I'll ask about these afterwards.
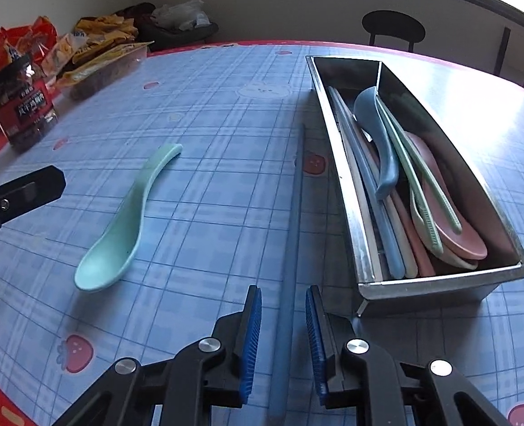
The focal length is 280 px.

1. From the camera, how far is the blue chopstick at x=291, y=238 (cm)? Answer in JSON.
{"value_cm": 16.4}
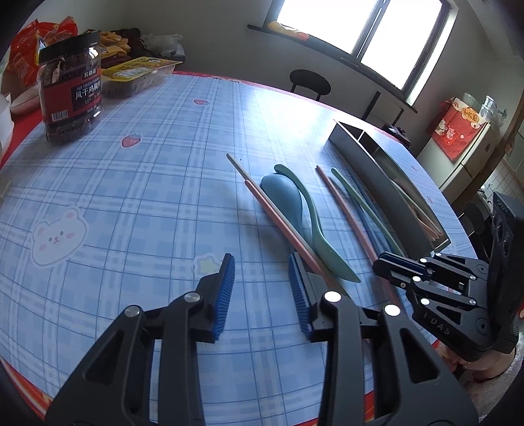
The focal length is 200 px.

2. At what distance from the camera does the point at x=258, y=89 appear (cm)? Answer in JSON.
{"value_cm": 44.0}
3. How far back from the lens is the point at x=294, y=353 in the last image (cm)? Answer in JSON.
{"value_cm": 11.1}
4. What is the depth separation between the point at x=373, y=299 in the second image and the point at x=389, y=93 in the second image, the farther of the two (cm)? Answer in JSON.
{"value_cm": 101.2}
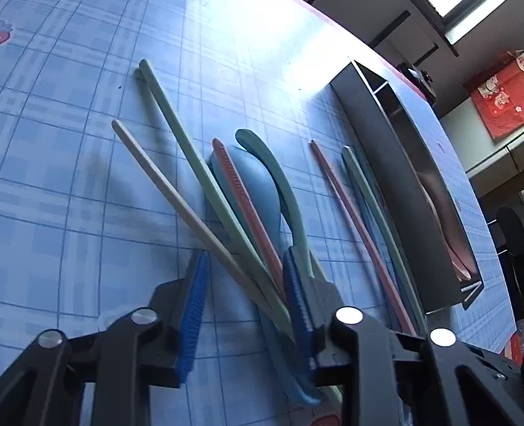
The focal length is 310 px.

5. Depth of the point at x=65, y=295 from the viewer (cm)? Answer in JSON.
{"value_cm": 9.9}
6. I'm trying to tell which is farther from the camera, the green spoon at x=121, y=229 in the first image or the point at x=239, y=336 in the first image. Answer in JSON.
{"value": "green spoon at x=121, y=229 in the first image"}
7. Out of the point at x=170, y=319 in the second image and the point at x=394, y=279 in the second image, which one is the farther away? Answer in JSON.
{"value": "point at x=394, y=279 in the second image"}
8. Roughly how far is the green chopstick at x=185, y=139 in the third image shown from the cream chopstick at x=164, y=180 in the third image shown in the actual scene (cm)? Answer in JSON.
{"value_cm": 2.9}
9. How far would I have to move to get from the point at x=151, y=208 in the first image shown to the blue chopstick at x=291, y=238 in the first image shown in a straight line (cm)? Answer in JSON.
{"value_cm": 10.3}
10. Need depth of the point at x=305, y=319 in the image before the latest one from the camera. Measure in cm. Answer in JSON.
{"value_cm": 7.1}
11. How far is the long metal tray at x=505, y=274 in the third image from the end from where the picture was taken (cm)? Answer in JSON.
{"value_cm": 8.8}
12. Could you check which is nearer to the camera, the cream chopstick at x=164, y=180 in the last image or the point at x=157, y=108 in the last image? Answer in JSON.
{"value": "cream chopstick at x=164, y=180 in the last image"}
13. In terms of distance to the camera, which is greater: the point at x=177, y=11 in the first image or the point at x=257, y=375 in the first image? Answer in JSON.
{"value": "point at x=177, y=11 in the first image"}
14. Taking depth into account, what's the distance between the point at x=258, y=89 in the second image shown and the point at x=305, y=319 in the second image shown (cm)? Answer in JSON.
{"value_cm": 50.5}
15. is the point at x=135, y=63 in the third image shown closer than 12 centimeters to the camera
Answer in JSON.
{"value": false}
